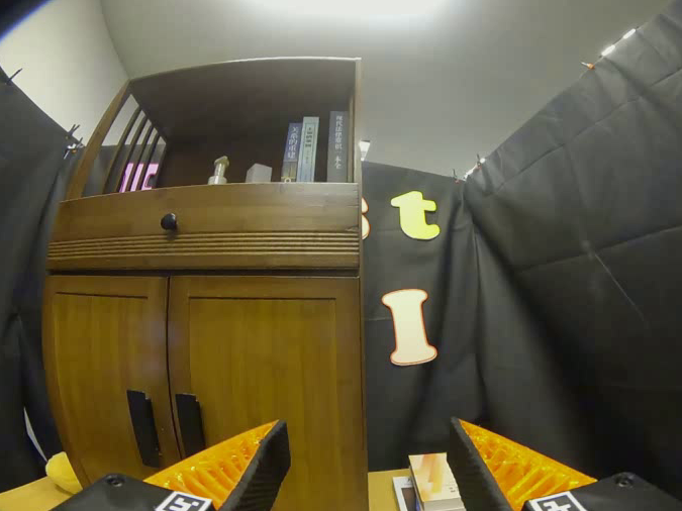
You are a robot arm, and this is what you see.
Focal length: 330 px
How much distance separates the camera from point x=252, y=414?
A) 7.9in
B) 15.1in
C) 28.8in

B)

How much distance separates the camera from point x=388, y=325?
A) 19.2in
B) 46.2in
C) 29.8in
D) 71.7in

B)

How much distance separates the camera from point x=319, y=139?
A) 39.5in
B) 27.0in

B)

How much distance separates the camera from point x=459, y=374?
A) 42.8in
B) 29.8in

A)

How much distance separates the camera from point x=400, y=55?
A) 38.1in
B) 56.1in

B)

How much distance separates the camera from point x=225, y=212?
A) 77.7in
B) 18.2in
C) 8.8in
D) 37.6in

B)

